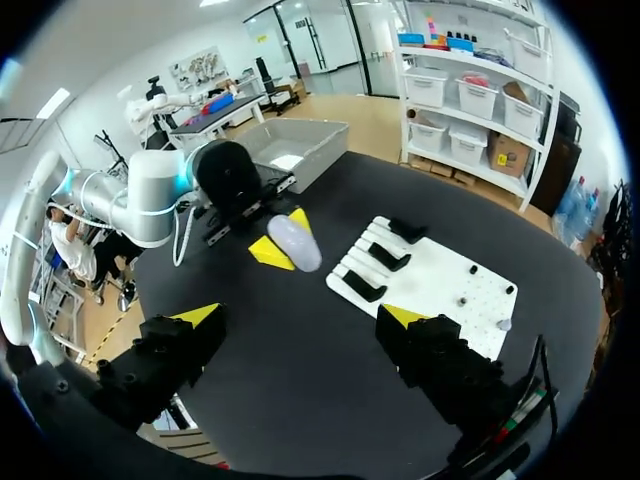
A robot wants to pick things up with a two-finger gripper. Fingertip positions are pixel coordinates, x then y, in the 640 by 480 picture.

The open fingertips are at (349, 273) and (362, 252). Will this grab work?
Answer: No

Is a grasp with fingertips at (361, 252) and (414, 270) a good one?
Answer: Yes

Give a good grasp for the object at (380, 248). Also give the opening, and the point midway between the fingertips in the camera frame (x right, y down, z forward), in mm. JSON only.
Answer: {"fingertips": [[380, 272], [394, 251]], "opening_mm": 42, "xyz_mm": [120, 43, 301]}

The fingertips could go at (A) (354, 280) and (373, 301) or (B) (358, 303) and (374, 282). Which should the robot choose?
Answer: B

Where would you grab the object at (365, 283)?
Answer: [[354, 302], [372, 279]]

